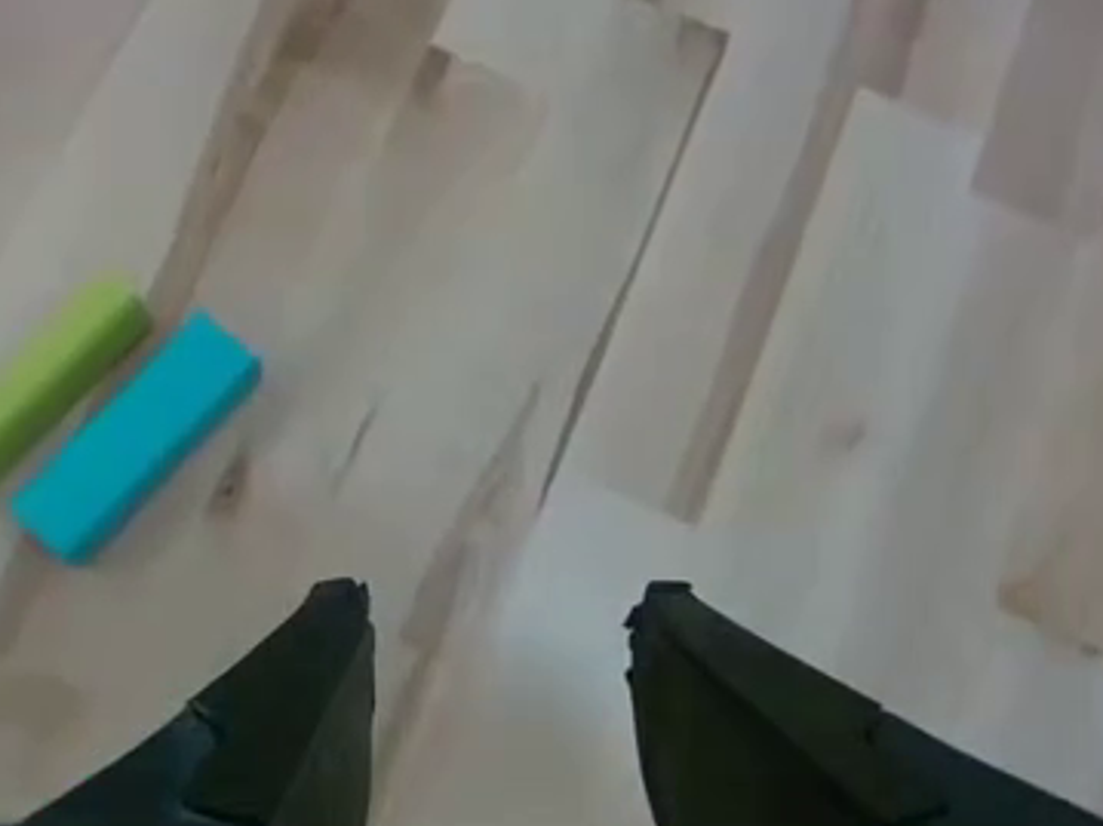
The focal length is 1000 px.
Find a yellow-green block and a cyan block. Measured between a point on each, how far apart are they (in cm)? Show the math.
Yellow-green block: at (13, 409), depth ≈ 27.2 cm
Cyan block: at (155, 422), depth ≈ 27.3 cm
Gap across the image ≈ 3.9 cm
Depth gap = 27.3 - 27.2 = 0.1 cm
Straight-line distance = √(gap across the image² + depth gap²) = √(3.9² + 0.1²) = 3.9 cm
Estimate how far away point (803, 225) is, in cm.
30.7
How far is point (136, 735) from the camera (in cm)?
27.1
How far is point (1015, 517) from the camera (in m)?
0.290
